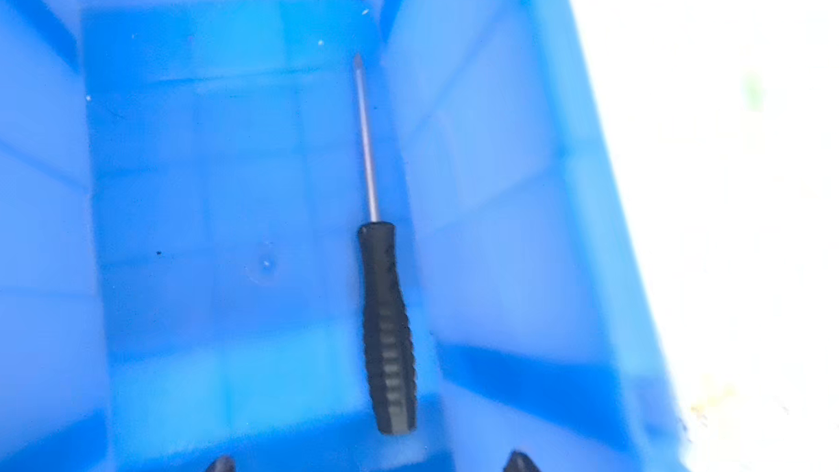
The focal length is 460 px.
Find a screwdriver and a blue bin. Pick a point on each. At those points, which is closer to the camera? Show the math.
Screwdriver: at (386, 335), depth ≈ 17.6 cm
Blue bin: at (49, 206), depth ≈ 14.8 cm
Comparison: 14.8 < 17.6
Answer: blue bin
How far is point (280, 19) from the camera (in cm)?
20.5
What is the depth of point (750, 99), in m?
0.24
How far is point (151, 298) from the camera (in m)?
0.18
